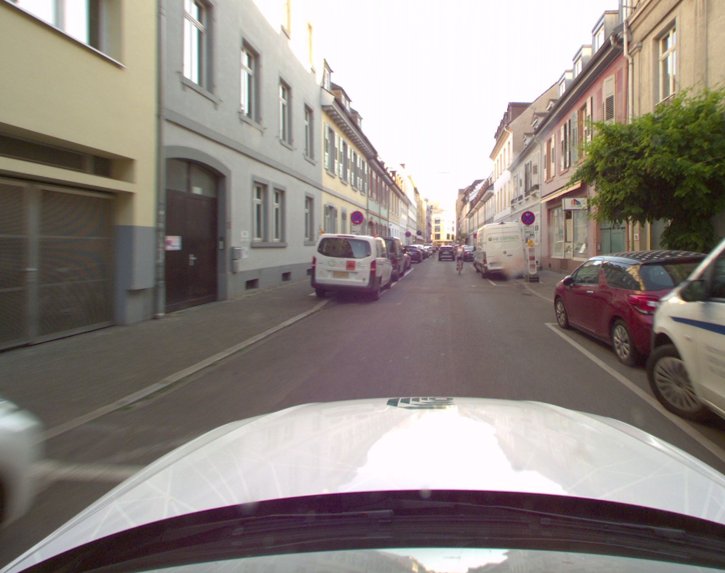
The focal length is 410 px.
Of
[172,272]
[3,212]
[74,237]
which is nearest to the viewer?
[3,212]

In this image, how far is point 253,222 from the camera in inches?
496

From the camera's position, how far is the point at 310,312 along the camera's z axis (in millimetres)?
10204

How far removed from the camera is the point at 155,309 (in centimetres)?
862

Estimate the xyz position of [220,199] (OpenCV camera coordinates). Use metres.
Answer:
(-3.64, -2.28, 11.02)

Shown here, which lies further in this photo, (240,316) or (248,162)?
(248,162)

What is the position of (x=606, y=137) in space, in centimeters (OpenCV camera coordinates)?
(531, -318, 796)

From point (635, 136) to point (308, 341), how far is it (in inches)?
299

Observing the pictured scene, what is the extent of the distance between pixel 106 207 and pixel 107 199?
153mm

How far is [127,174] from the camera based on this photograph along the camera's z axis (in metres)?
7.72

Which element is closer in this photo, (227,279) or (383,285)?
(227,279)

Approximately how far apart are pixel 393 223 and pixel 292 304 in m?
35.0

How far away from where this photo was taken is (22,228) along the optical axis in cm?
624

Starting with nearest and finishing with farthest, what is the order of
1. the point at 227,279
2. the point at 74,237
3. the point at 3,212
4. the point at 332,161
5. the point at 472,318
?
the point at 3,212 < the point at 74,237 < the point at 472,318 < the point at 227,279 < the point at 332,161

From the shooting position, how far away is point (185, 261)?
9944mm

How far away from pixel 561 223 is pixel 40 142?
19.1m

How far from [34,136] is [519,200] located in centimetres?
2881

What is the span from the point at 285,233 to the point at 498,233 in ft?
30.6

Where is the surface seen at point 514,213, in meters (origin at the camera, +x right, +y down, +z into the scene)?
(12.65, -5.92, 31.98)

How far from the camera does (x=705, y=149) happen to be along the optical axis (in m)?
6.59

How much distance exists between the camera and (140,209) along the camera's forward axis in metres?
7.91

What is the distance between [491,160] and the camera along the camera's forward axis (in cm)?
4544

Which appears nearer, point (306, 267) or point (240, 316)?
point (240, 316)
